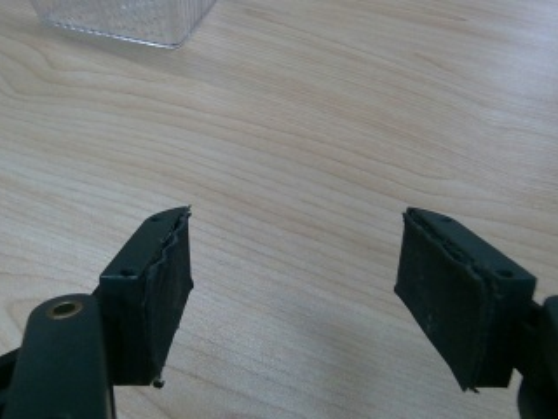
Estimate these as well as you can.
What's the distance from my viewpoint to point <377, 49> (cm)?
23.8 cm

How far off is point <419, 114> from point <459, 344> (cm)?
15.3 cm

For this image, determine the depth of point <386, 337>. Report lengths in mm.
135 mm

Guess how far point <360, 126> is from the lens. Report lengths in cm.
19.7 cm

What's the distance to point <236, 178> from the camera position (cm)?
17.2 cm

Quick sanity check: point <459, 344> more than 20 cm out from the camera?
Nope

